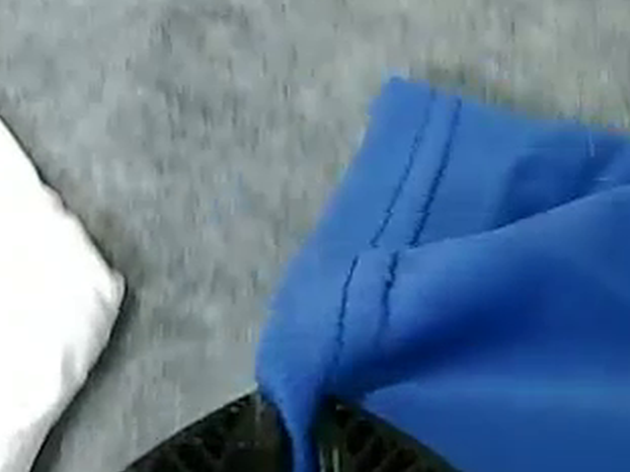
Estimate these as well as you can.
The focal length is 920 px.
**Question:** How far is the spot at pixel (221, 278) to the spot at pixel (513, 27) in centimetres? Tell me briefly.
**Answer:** approx 8.6 cm

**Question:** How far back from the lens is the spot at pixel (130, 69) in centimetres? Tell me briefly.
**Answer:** Roughly 21.3 cm from the viewpoint.

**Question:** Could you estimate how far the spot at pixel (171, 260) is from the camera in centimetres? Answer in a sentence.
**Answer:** Its depth is about 20.4 cm.

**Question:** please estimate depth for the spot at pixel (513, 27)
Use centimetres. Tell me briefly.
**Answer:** 20.7 cm, roughly.

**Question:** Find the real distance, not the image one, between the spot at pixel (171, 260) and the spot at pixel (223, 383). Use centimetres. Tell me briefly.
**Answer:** Close to 3.0 cm.

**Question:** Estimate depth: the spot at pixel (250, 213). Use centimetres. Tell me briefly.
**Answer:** Maybe 20.5 cm.

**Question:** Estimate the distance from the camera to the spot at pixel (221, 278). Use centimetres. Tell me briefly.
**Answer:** About 20.3 cm from the camera.

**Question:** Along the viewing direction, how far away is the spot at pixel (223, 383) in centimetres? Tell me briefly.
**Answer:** Roughly 19.9 cm from the viewpoint.

